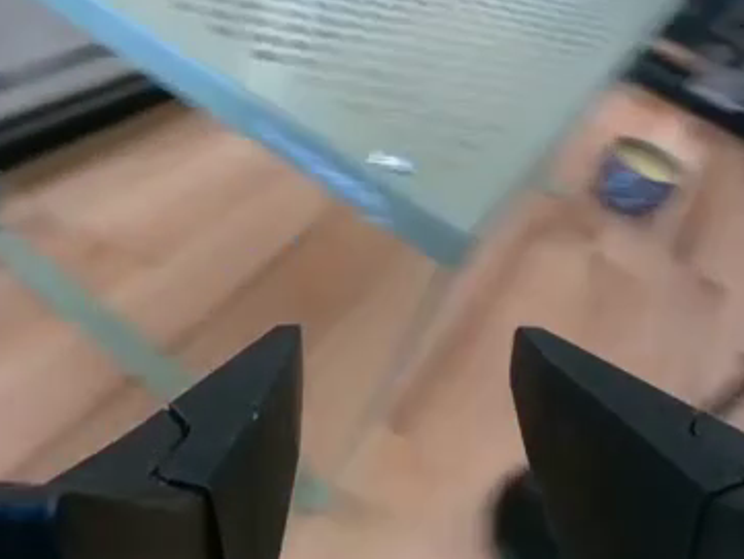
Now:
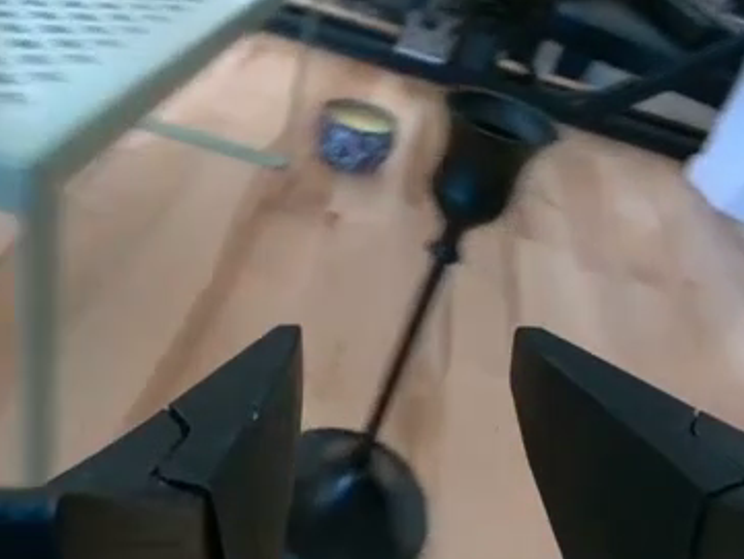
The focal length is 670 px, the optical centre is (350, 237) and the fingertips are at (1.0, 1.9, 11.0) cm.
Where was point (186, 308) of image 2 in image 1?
[454, 313]
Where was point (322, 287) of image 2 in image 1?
[579, 324]
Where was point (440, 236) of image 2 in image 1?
out of view
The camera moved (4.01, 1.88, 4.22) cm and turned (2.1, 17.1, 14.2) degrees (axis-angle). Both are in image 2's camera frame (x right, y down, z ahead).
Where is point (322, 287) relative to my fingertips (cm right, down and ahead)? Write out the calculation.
Match in image 1: (579, 324)
Lens distortion: small
Without the rotation = (579, 324) rotated by (-2.1, -17.1, -14.2) degrees = (389, 311)
Shift in x = 389 − 322 = 67 px
Pixels from centre = 389 − 350 = 39 px
Depth = (focal length × move right − pixels from centre × move ahead) / shift = (670 × 4.01 − 39 × 4.22) / 67 = (2686.7 − 164.58) / 67 = 2522.12 / 67 = 37.6 cm
Right of the camera = (x − centre x) × depth / focal length = (322 − 350) × 37.6 / 670 = -1.6 cm
Down from the camera = (y − centre y) × depth / focal length = (287 − 237) × 37.6 / 670 = 2.8 cm
Offset = (right, down, depth) − fingertips = (-1.6, 2.8, 37.6) − (1.0, 1.9, 11.0) = (-2.6, 0.9, 26.6) cm
Between the fingers? no
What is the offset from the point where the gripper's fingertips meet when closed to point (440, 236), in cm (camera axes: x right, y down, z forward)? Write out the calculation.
Match in image 1: out of view, so can't triangulate
Depth by eye ≈ 20.8 cm
Right of the camera = (x − centre x) × depth / focal length = (440 − 350) × 20.8 / 670 = 2.8 cm
Down from the camera = (y − centre y) × depth / focal length = (236 − 237) × 20.8 / 670 = 0.0 cm
Offset = (right, down, depth) − fingertips = (2.8, 0.0, 20.8) − (1.0, 1.9, 11.0) = (1.8, -1.9, 9.8) cm
Between the fingers? no
